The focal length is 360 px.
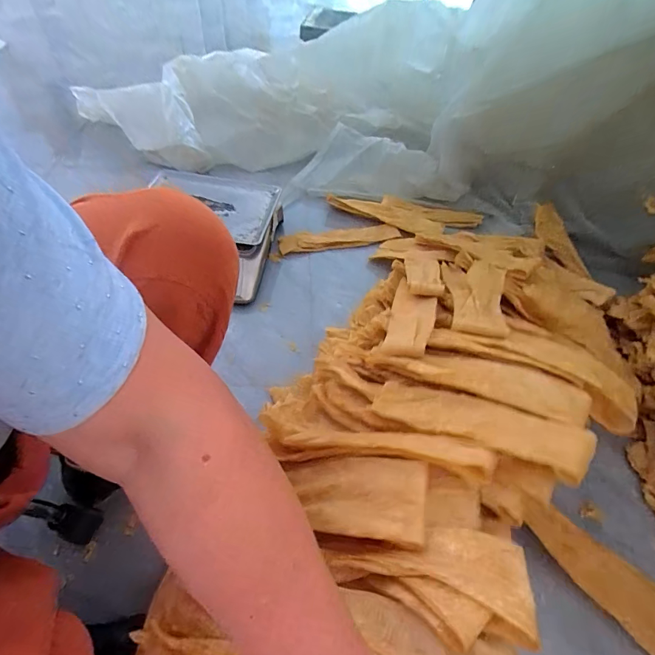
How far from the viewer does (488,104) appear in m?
0.902

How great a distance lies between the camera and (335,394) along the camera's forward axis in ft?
1.811

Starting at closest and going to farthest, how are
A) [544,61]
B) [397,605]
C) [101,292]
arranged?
[101,292], [397,605], [544,61]

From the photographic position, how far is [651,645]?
1.662 feet

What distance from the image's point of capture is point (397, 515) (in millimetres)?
355

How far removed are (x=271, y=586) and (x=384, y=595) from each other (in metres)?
0.169

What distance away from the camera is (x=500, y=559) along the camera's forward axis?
1.061ft

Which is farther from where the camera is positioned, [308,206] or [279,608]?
[308,206]

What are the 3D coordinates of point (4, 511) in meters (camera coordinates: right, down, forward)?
(-0.254, 0.145, 0.285)

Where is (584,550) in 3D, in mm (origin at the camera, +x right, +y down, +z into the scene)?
(394, 341, 555)

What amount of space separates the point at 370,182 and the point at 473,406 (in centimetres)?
96.3

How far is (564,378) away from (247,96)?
1.202 metres

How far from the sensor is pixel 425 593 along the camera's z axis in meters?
0.302

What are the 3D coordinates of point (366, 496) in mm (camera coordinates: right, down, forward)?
(41, 180, 385)

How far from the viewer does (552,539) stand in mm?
562

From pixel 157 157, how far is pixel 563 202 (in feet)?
4.039

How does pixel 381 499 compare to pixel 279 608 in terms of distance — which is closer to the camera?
pixel 279 608

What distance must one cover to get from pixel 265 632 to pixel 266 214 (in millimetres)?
875

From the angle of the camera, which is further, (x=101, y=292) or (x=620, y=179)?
(x=620, y=179)

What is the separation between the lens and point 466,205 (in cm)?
112.6

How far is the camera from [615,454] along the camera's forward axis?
0.693 metres

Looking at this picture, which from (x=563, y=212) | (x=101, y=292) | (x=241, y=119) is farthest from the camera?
(x=241, y=119)

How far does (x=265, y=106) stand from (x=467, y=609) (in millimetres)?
1328
